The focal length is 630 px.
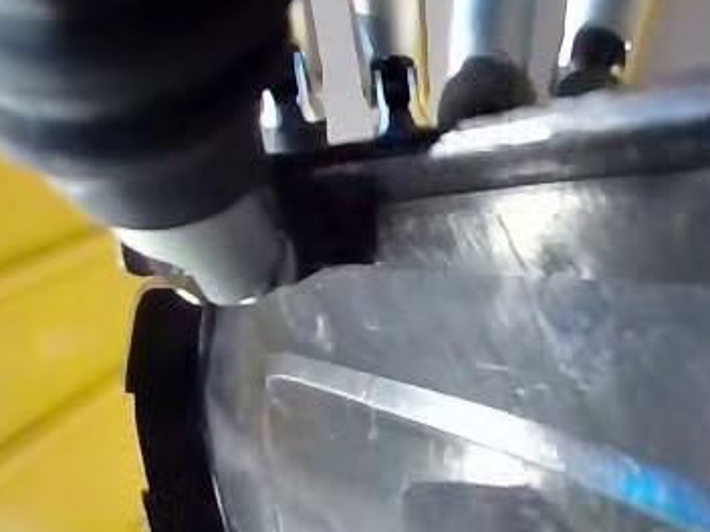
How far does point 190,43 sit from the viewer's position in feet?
0.23

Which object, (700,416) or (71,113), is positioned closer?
(71,113)

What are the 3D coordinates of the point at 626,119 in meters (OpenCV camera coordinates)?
(0.033, -0.018, 0.075)

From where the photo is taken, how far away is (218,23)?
0.07 meters

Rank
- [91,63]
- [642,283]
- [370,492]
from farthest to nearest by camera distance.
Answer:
[370,492] → [642,283] → [91,63]

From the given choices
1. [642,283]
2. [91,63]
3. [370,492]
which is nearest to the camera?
[91,63]

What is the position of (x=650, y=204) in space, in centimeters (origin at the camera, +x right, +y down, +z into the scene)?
(4.0, -0.8, 8.3)

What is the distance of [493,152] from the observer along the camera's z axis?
0.09 metres

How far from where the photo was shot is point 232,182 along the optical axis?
0.09m

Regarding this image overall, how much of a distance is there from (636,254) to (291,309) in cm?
12.2

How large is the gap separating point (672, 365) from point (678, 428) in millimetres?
16

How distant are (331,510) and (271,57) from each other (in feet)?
0.55

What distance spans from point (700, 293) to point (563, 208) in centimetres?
3.4

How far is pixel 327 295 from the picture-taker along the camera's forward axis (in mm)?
170

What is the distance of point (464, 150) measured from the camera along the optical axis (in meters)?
0.10

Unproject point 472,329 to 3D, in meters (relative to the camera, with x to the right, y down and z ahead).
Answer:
(0.023, 0.012, 0.122)

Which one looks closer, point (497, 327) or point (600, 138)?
point (600, 138)

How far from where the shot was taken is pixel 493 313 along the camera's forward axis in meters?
0.12

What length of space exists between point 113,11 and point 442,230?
0.205ft

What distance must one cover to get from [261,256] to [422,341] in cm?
4.9

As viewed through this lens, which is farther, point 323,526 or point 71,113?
point 323,526

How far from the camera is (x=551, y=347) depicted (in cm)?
13.7

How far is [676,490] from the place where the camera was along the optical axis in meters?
0.14
